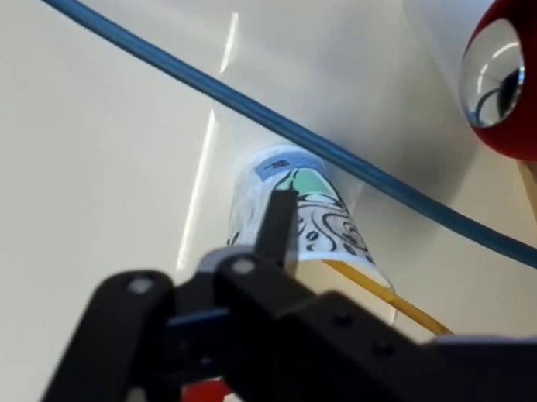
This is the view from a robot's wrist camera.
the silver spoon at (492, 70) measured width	1 inch
